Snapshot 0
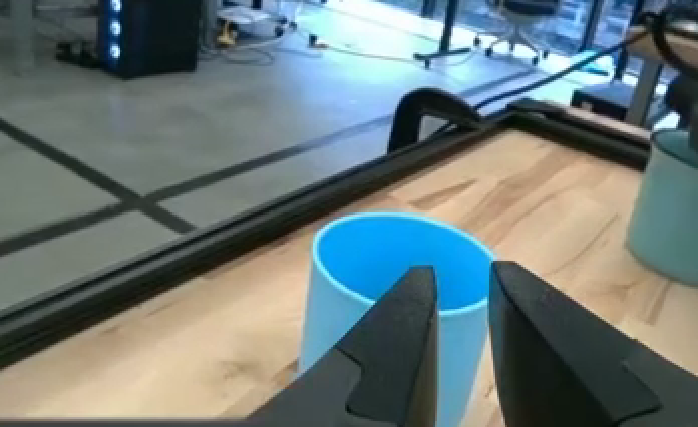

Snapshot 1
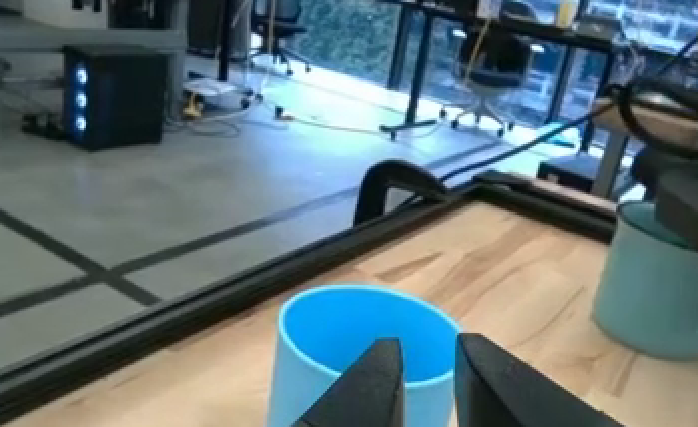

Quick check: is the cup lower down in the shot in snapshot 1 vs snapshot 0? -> Yes
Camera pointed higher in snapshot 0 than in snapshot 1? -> No
